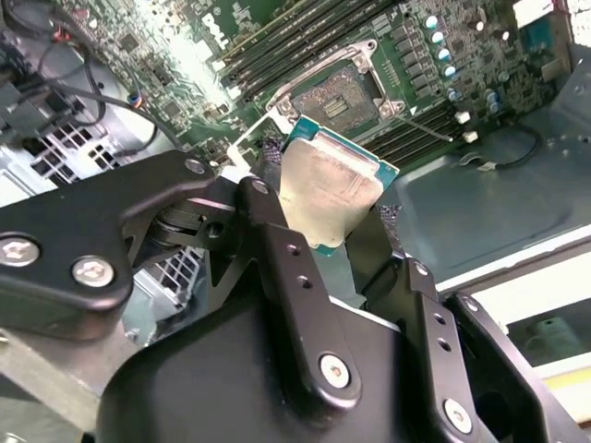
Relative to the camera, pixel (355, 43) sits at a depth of 28 cm.
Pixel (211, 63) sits 30 cm from the camera.
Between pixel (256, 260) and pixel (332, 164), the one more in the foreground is pixel (256, 260).
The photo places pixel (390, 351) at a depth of 8 cm.
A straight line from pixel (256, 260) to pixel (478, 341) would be 7 cm long.
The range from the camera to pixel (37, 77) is 26 cm.
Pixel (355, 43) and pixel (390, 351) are 26 cm apart.
